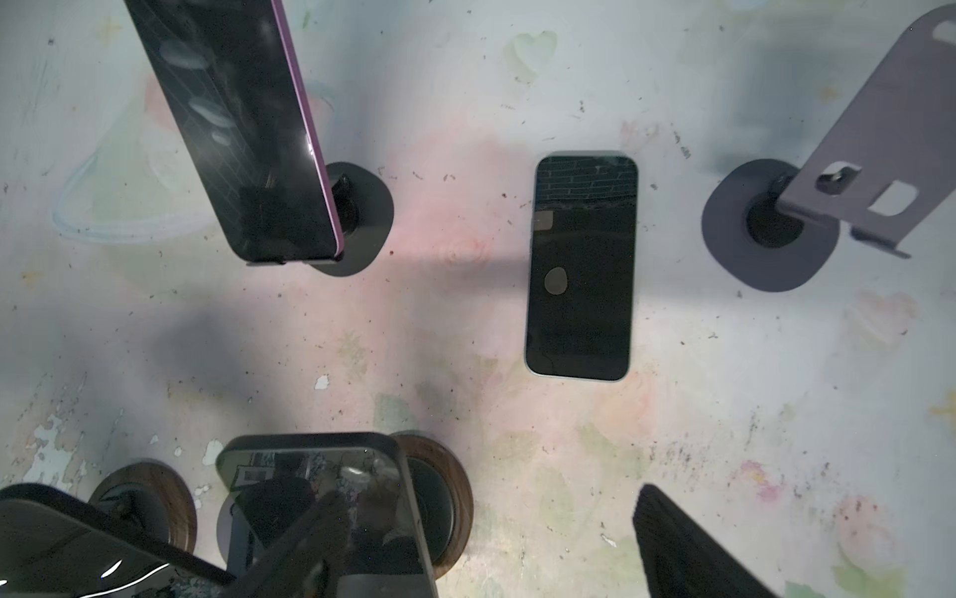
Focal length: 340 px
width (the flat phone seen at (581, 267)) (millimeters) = 70
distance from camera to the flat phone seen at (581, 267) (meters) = 0.235
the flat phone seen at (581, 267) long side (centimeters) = 14.7
